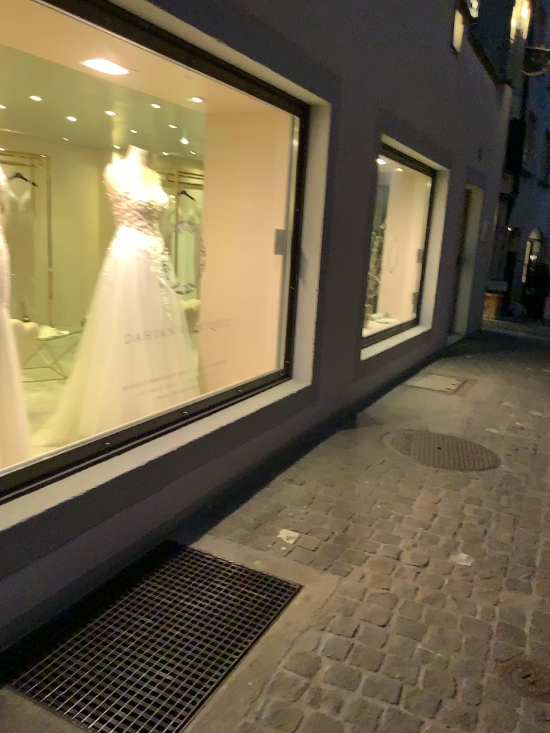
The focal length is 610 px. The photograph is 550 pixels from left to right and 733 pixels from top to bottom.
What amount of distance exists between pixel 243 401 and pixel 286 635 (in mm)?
1514

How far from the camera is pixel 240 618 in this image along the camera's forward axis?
2.09 m

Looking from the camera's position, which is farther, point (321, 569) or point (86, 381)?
point (86, 381)

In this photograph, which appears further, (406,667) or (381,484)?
(381,484)

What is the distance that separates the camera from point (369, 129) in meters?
4.15

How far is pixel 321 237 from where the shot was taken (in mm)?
3748

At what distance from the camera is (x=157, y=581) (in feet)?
7.50

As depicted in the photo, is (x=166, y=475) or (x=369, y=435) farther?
(x=369, y=435)

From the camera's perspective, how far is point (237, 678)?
5.95 ft

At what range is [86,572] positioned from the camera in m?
2.20

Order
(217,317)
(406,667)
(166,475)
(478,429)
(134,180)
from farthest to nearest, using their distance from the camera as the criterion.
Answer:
(478,429) → (217,317) → (134,180) → (166,475) → (406,667)

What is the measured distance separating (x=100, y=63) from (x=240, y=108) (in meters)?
1.25

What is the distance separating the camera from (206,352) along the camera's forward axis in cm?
403

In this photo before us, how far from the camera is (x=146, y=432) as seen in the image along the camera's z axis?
267cm

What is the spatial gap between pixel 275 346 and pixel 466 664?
2.38 metres

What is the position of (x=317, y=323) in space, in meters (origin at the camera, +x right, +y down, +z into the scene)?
(0.28, -0.22, 3.88)

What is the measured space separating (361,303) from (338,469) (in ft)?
4.67

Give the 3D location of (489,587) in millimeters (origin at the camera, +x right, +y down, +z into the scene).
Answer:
(837, 886, 2350)

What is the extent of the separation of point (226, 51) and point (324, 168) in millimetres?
1188

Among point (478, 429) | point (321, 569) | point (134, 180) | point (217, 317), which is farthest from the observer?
point (478, 429)

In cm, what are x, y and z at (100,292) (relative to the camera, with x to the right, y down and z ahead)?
(-100, -38, 348)

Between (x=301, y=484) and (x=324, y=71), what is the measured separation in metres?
2.28

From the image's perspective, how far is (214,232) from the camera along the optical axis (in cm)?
394
